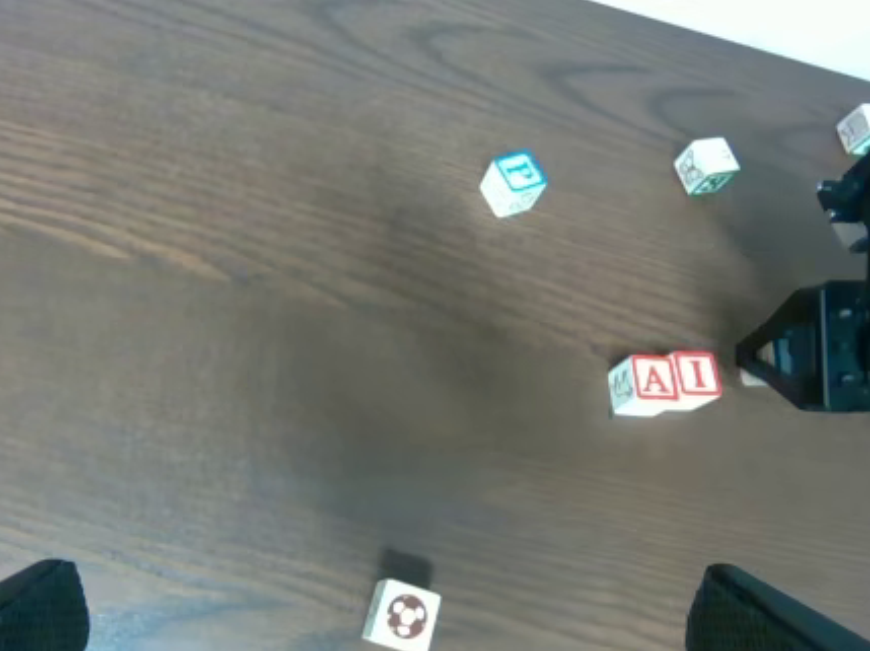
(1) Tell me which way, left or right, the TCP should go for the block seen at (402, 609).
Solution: Right.
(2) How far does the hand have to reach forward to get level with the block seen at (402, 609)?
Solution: 17.3 centimeters.
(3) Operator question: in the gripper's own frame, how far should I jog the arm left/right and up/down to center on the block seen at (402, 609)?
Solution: Right: 1.1 centimeters; down: 18.5 centimeters.
